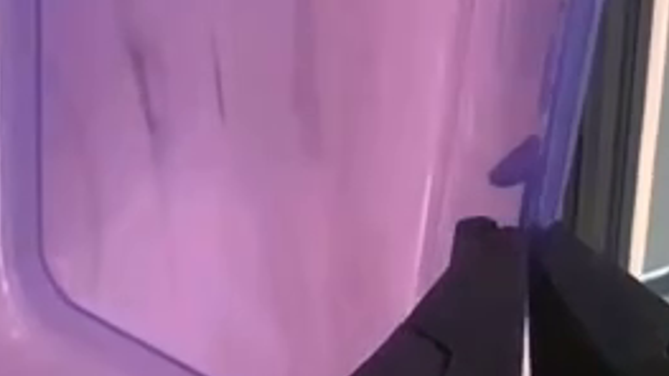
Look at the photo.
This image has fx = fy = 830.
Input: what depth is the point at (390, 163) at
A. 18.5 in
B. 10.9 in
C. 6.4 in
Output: B
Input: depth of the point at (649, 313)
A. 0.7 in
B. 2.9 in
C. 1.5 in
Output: B
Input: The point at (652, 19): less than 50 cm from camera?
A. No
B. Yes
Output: B
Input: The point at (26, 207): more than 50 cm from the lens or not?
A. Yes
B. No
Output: B
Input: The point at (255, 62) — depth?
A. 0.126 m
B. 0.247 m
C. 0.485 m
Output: B
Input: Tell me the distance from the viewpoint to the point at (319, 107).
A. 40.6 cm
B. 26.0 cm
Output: B
